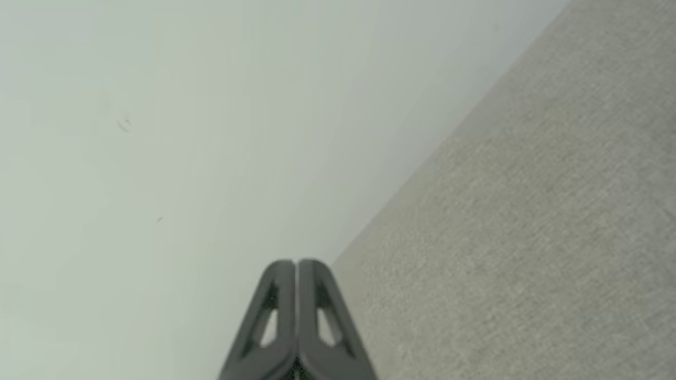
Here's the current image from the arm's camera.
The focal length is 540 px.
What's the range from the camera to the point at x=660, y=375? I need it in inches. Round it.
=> 7 in
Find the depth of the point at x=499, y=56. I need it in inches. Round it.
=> 23 in
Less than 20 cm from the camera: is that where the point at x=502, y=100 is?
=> no
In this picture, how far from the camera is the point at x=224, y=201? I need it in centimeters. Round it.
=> 68 cm
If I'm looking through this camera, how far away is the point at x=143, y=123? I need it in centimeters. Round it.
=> 63 cm
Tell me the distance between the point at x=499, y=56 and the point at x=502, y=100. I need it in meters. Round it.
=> 0.22 m
